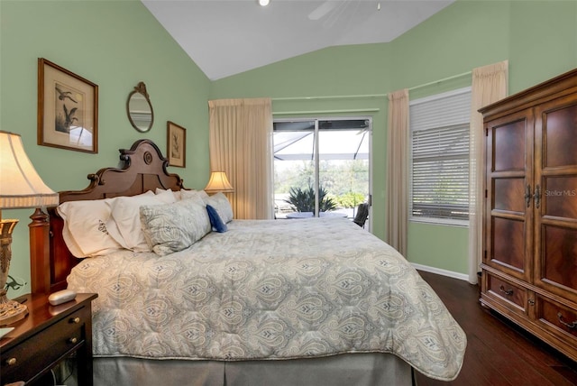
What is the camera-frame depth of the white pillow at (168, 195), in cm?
249.8
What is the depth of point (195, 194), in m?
2.674
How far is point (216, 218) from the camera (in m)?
2.354
